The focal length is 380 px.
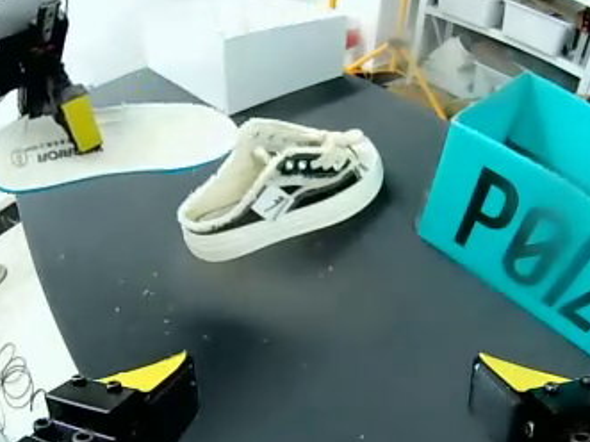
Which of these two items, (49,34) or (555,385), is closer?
(555,385)

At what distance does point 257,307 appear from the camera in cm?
35.8

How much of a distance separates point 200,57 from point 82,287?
0.437 meters

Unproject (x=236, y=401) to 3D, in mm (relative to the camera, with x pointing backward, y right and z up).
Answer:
(-290, -53, -151)

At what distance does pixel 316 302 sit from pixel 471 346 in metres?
0.160

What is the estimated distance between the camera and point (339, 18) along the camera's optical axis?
66.1 cm

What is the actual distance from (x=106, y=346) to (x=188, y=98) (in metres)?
0.506

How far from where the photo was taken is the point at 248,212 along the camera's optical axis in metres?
0.383

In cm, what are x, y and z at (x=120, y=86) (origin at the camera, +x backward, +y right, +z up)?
(-74.6, -39.9, 30.0)

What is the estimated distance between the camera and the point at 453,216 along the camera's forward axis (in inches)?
14.66

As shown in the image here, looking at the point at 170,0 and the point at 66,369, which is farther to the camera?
the point at 170,0

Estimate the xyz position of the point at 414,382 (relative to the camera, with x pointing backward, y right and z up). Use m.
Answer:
(-0.299, 0.103, -0.143)

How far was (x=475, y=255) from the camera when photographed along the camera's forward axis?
0.372 meters

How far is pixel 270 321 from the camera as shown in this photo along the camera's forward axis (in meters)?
0.347

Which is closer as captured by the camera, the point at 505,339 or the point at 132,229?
the point at 505,339

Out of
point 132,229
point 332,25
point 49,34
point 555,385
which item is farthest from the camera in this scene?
point 332,25

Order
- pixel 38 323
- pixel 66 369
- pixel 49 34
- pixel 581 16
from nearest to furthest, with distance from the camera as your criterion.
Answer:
pixel 49 34 → pixel 66 369 → pixel 38 323 → pixel 581 16

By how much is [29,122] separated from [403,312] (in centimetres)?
36.8

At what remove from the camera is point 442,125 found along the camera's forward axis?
24.49 inches

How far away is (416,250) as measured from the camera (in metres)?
0.410

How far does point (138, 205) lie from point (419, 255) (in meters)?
0.356

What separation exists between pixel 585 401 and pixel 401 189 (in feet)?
1.462

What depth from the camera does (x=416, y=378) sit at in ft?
0.990
